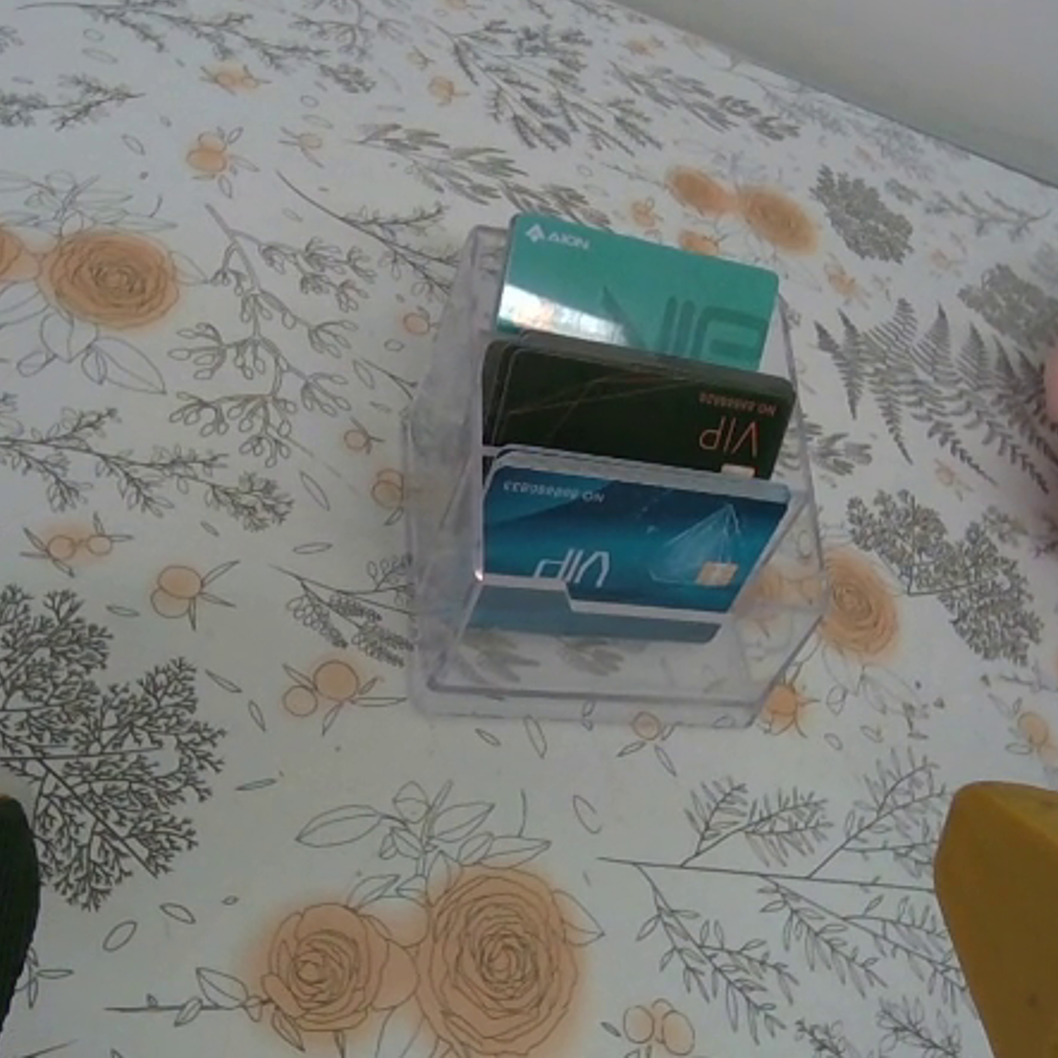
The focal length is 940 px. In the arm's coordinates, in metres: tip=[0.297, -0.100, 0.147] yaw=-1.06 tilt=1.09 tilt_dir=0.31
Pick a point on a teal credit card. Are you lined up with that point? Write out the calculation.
Teal credit card: at (607, 287)
Where the gripper would land, going straight down: (259, 998)
Error right in the image ≈ 0.067 m
Error up in the image ≈ 0.173 m
Image right, in the arm's axes = (cos(yaw), sin(yaw)) = (cos(-1.06), sin(-1.06)) = (0.489, -0.872)
Image up, in the arm's axes = (-sin(yaw), cos(yaw)) = (0.872, 0.489)
Move = error right * image right + error up * image up = 0.067 * (0.489, -0.872) + 0.173 * (0.872, 0.489) = (0.184, 0.026) m
Goal = tip + move = (0.297, -0.100) + (0.184, 0.026) = (0.481, -0.074) m
Length of the move = sqrt(0.184^2 + 0.026^2) = 0.186 m
Lined up (within 0.02 m)? 0.186 >= 0.02, so no
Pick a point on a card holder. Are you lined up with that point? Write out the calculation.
Card holder: at (555, 614)
Where the gripper would land, going straight down: (259, 998)
Error right in the image ≈ 0.062 m
Error up in the image ≈ 0.088 m
Image right, in the arm's axes = (cos(yaw), sin(yaw)) = (cos(-1.06), sin(-1.06)) = (0.489, -0.872)
Image up, in the arm's axes = (-sin(yaw), cos(yaw)) = (0.872, 0.489)
Move = error right * image right + error up * image up = 0.062 * (0.489, -0.872) + 0.088 * (0.872, 0.489) = (0.107, -0.011) m
Goal = tip + move = (0.297, -0.100) + (0.107, -0.011) = (0.404, -0.111) m
Length of the move = sqrt(0.107^2 + (-0.011)^2) = 0.108 m
Lined up (within 0.02 m)? 0.108 >= 0.02, so no
